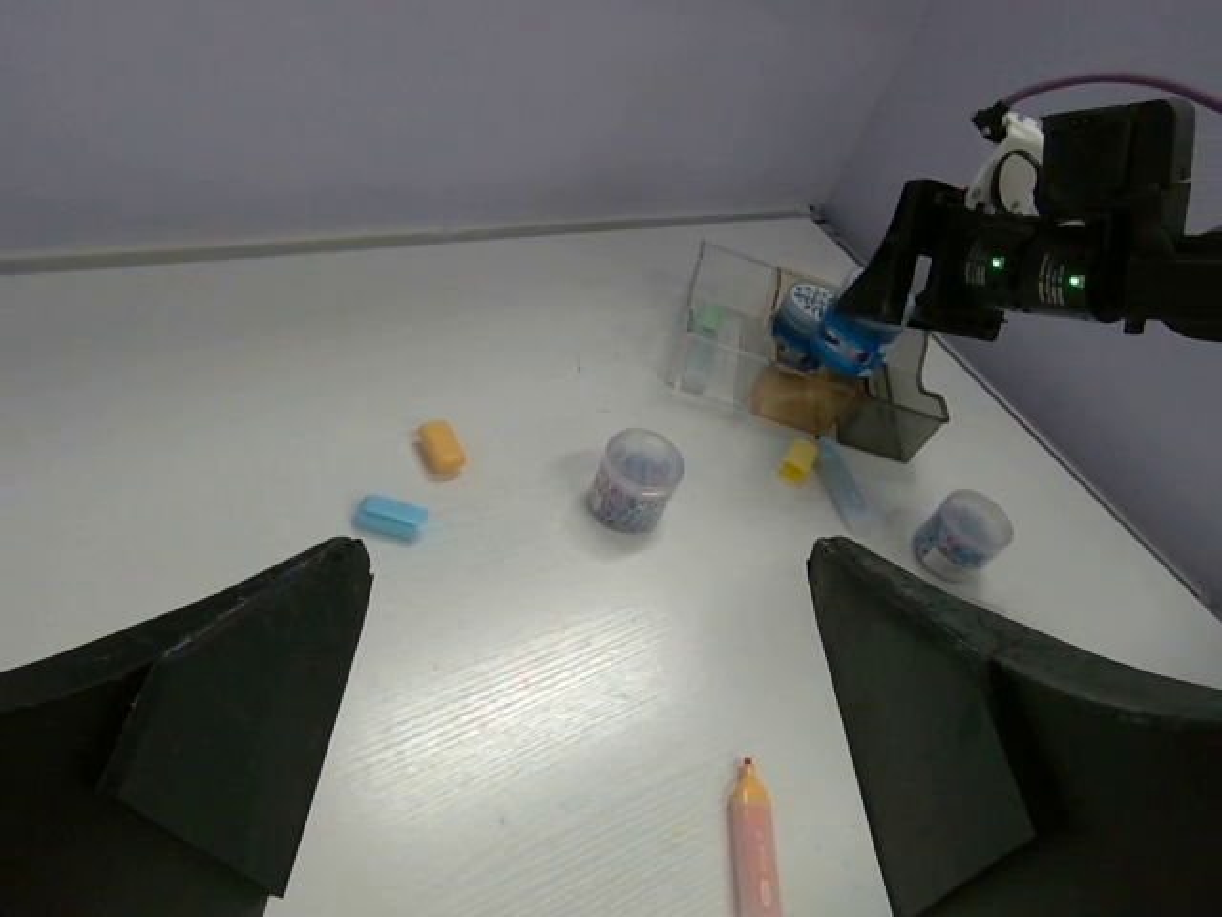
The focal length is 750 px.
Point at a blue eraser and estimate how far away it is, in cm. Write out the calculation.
Pixel: (379, 514)
Opposite edges: (358, 509), (421, 525)
Apparent size = sqrt((421 - 358)^2 + (525 - 509)^2) = 65 px
True size ≈ 4.2 cm
Depth = focal length * true size / apparent size = 750 * 4.2 / 65 = 48.5 cm
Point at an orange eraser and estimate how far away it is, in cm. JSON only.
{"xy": [443, 453], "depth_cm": 53.1}
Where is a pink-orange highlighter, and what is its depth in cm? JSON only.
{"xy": [757, 883], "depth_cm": 40.5}
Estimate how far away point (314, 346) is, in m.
0.582
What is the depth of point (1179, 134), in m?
0.389
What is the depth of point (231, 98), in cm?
56.9
